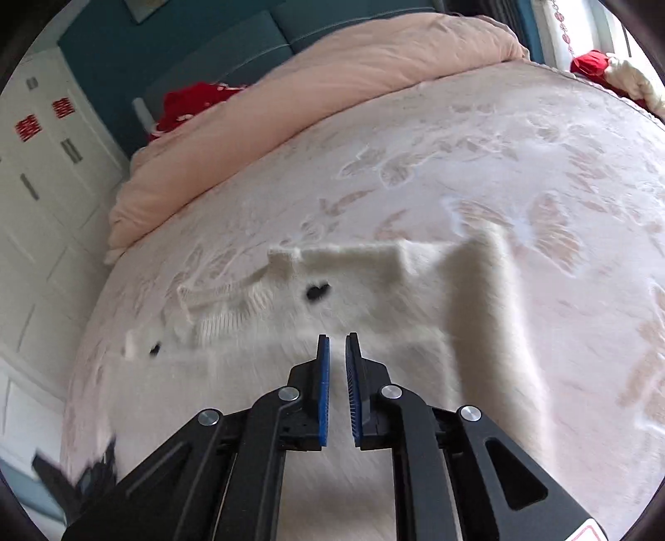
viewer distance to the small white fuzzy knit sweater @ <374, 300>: 17cm
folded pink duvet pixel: <333, 83>
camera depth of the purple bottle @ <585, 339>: Not in view
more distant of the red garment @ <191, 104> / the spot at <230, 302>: The red garment @ <191, 104>
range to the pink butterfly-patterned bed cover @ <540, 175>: 19cm
